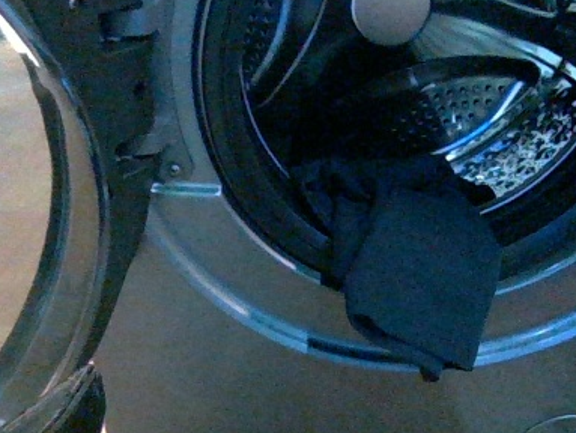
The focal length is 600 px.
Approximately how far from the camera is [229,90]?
46.1 centimetres

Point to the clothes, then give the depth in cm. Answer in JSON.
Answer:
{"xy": [415, 275], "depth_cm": 51.2}

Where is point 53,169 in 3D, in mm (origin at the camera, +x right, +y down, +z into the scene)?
(-134, -27, 346)

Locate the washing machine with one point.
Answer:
(257, 405)

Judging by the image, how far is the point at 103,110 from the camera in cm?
36.5

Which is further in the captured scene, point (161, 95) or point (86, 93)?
point (161, 95)

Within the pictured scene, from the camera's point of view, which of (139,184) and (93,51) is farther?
(139,184)

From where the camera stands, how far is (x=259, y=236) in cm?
52.3

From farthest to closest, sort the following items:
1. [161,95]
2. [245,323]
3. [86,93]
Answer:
[245,323] > [161,95] > [86,93]

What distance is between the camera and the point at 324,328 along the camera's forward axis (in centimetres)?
55.6

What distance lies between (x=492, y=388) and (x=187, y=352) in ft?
0.987

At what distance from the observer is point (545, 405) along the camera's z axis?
58.9 cm

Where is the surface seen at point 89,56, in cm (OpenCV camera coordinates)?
(-11.1, -8.8, 34.3)

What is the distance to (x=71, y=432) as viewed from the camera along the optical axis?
0.271 feet

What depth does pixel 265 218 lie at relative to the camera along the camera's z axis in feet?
1.755

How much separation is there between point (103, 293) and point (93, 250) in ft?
0.121

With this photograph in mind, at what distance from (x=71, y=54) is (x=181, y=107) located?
12.4cm

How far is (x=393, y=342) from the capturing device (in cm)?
49.2

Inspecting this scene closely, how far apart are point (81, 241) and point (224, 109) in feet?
0.518
